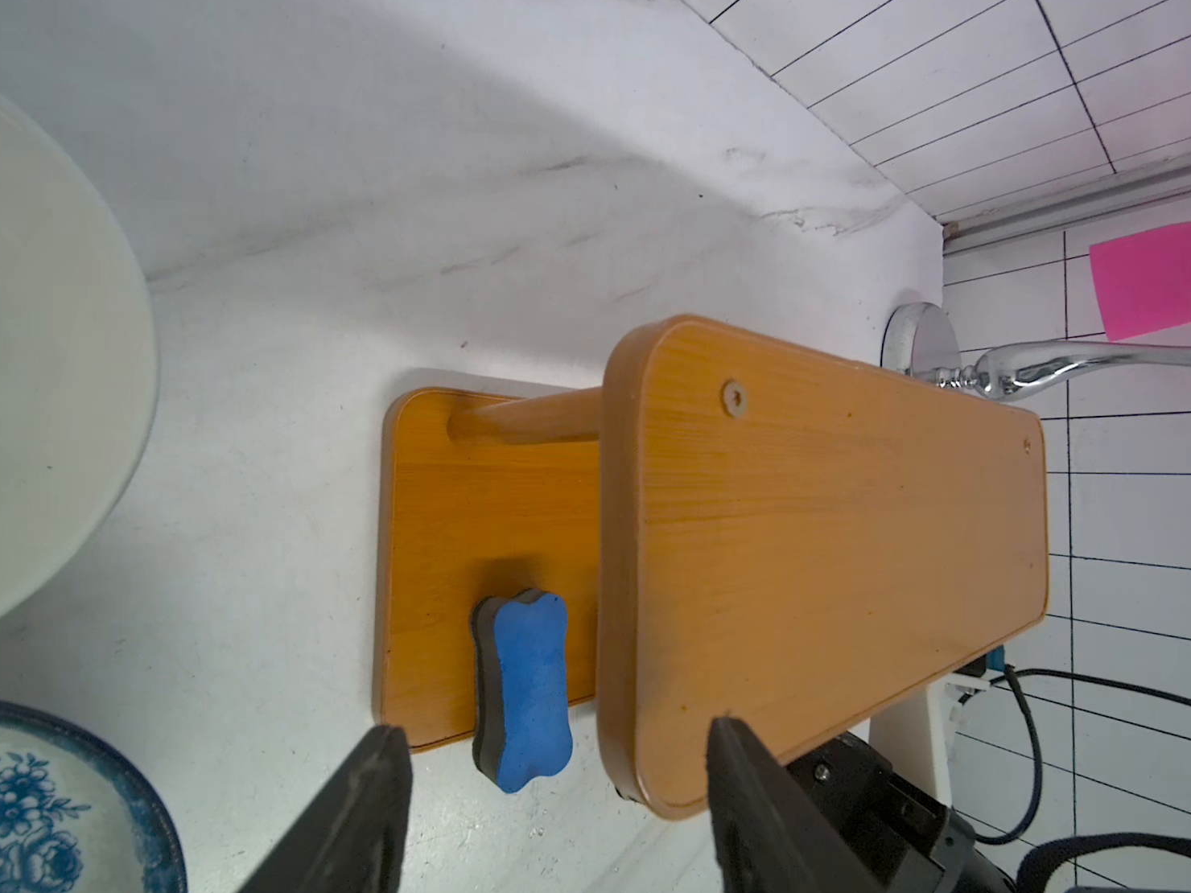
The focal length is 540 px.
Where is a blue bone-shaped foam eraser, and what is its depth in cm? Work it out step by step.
Position in the image: (519, 626)
Endpoints: (477, 692), (567, 689)
Size in the image = sqrt((567 - 477)^2 + (692 - 689)^2) = 90 px
Physical size: about 3.6 cm
Depth = focal length * physical size / size in the image = 540 * 3.6 / 90 = 21.6 cm
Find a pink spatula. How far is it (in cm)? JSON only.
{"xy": [1168, 274], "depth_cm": 44.2}
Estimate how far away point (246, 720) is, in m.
0.187
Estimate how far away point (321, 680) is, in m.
0.202
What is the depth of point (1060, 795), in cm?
54.6
